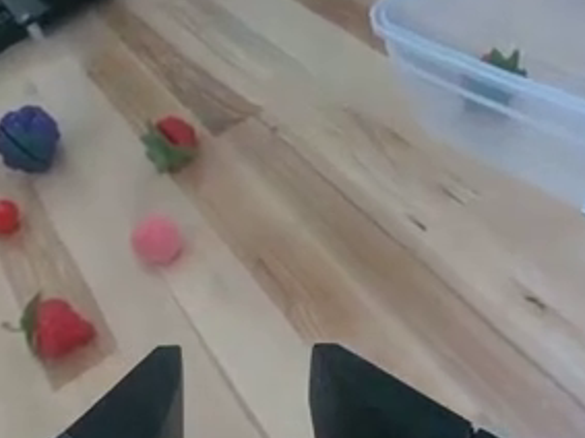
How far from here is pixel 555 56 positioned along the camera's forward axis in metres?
0.465

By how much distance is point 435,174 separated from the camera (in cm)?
42.1

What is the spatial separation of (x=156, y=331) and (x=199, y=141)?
16.0 centimetres

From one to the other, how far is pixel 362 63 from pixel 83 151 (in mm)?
219

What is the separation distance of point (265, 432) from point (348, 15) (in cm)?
34.4

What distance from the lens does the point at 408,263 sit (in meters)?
0.382

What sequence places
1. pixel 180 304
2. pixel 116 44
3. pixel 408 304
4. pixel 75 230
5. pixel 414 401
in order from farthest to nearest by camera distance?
pixel 116 44 → pixel 75 230 → pixel 180 304 → pixel 408 304 → pixel 414 401

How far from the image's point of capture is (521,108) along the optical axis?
0.344 metres

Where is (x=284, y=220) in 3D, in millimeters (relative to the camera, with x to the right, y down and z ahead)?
(-7, 1, 422)

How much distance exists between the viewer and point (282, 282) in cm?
39.1

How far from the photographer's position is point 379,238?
39.7 cm

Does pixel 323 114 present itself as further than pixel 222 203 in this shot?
Yes

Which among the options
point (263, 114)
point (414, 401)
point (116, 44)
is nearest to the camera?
point (414, 401)

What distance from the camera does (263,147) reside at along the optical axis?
18.46 inches

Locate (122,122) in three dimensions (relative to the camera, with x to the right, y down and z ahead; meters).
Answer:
(-0.135, -0.076, 0.522)

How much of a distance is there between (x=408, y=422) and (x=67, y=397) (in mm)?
331

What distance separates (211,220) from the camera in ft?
1.426

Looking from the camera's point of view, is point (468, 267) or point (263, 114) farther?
point (263, 114)

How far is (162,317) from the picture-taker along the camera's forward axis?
1.282 ft

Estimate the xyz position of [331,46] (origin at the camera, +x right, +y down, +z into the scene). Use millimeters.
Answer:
(27, -129, 524)

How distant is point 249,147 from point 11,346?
0.681ft

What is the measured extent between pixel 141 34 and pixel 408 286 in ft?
1.202

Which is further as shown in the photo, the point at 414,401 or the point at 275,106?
the point at 275,106
